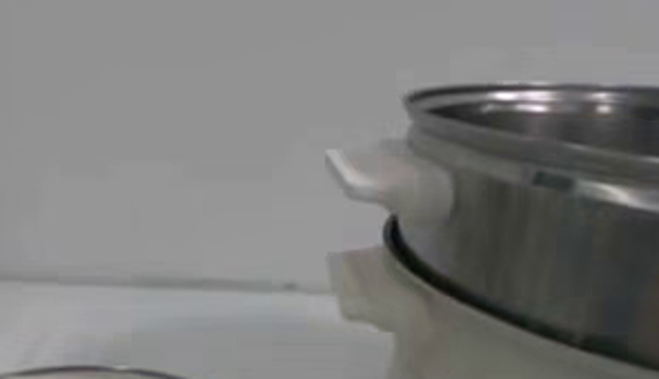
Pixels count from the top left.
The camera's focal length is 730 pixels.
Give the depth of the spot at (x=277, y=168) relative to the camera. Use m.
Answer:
That's 0.686 meters.
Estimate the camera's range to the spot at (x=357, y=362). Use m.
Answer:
0.578 meters.
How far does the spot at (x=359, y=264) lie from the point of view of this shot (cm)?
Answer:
39.0 centimeters from the camera.
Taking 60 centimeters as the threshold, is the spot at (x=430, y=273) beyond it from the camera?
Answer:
no
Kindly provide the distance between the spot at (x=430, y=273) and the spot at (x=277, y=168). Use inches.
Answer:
Estimated: 14.3 inches.
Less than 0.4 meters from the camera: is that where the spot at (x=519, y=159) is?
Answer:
yes
